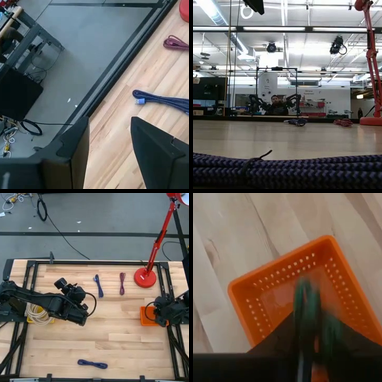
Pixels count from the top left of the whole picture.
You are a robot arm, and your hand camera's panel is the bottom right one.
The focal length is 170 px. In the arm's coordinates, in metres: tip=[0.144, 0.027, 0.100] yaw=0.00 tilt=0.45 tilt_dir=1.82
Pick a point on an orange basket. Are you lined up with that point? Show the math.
Orange basket: at (279, 298)
Going straight down, the gripper lands at: (311, 309)
Offset right in the image ≈ -0.042 m
Offset up in the image ≈ 0.014 m
Image right, in the arm's axes = (cos(yaw), sin(yaw)) = (cos(0.00), sin(0.00)) = (1.000, 0.000)
Image up, in the arm's axes = (-sin(yaw), cos(yaw)) = (0.000, 1.000)
Move = offset right × image right + offset up × image up = -0.042 × (1.000, 0.000) + 0.014 × (0.000, 1.000) = (-0.042, 0.014) m
Goal = tip + move = (0.144, 0.027) + (-0.042, 0.014) = (0.102, 0.041) m
Distance to move = √((-0.042)² + 0.014²) = 0.044 m
Lined up (within 0.02 m)? 0.044 ≥ 0.02, so no
